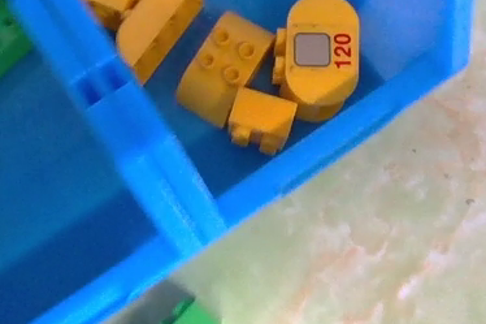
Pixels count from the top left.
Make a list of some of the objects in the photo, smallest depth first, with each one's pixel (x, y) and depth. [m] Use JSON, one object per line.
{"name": "orange toy brick", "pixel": [265, 120], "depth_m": 0.262}
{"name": "orange toy brick", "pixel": [235, 48], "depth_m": 0.282}

